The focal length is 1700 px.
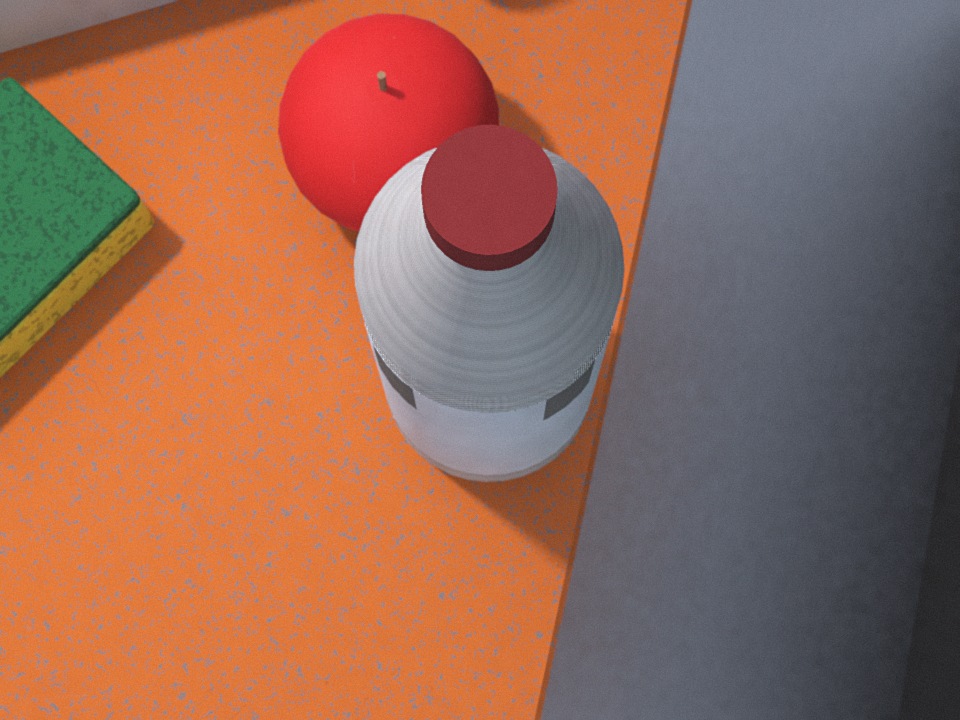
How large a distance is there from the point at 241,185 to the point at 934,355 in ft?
3.438

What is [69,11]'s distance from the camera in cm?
58.2

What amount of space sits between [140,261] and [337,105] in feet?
0.332

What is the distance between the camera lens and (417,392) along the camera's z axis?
1.465 ft

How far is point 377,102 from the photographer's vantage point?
20.49 inches

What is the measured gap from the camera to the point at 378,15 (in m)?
0.542

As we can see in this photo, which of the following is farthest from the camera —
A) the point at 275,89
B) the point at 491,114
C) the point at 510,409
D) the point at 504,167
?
the point at 275,89

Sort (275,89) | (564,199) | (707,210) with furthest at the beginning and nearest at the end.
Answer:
(707,210)
(275,89)
(564,199)

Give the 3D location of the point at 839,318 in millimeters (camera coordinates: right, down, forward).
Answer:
(320, -37, 1519)

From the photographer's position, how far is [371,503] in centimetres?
56.0

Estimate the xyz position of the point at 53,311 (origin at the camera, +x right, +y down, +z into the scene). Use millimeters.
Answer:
(-141, -16, 563)

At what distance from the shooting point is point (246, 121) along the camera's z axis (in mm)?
589

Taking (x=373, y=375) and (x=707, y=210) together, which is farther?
(x=707, y=210)

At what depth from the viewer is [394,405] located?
51.3 centimetres

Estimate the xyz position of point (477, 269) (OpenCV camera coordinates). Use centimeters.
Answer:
(-0.1, -2.0, 38.3)

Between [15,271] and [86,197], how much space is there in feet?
0.108

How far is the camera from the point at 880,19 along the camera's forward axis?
1582 mm

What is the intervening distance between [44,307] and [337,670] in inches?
5.96

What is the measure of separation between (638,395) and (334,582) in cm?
97.0

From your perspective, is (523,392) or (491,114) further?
(491,114)

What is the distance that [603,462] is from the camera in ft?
4.895

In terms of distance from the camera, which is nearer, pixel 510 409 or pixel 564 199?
pixel 564 199

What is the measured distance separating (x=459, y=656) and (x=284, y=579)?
0.062m
